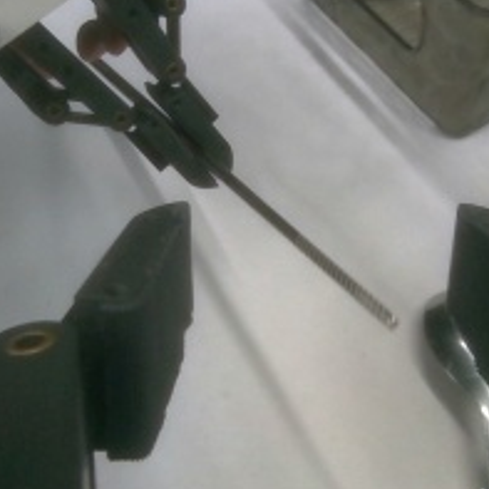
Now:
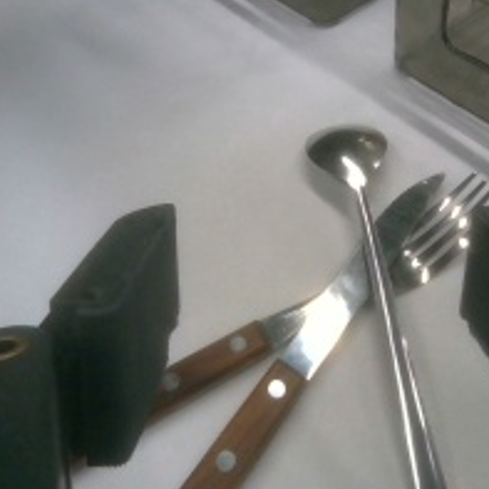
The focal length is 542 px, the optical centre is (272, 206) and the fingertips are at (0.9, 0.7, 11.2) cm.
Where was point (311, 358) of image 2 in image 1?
out of view
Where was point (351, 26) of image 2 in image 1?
[483, 140]
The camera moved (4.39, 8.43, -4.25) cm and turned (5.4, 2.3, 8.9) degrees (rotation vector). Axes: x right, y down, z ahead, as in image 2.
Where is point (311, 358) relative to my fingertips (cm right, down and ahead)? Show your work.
Match in image 1: out of view, so can't triangulate
Depth ≈ 19.0 cm
Right of the camera = (x - centre x) × depth / focal length = (311 - 272) × 19.0 / 542 = 1.4 cm
Down from the camera = (y - centre y) × depth / focal length = (358 - 206) × 19.0 / 542 = 5.3 cm
Offset = (right, down, depth) - fingertips = (1.4, 5.3, 19.0) - (0.9, 0.7, 11.2) = (0.5, 4.6, 7.8) cm
Is that point where the fingertips would close? no
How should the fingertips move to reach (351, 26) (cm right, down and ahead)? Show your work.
Match in image 1: (483, 140)
Lens distortion: small
Corrected for the turn = (483, 140) rotated by (-5.4, -2.3, -8.9) degrees = (448, 162)
Parallax in y = 162 - 26 = 136 px
Pixels from centre = 162 - 206 = -44 px
Depth = (focal length × move down - pixels from centre × move ahead) / parallax = (542 × 8.43 - (-44) × (-4.25)) / 136 = (4569.06 - 187) / 136 = 4382.06 / 136 = 32.2 cm
Right of the camera = (x - centre x) × depth / focal length = (351 - 272) × 32.2 / 542 = 4.7 cm
Down from the camera = (y - centre y) × depth / focal length = (26 - 206) × 32.2 / 542 = -10.7 cm
Offset = (right, down, depth) - fingertips = (4.7, -10.7, 32.2) - (0.9, 0.7, 11.2) = (3.8, -11.4, 21.0) cm
Is that point where the fingertips would close? no
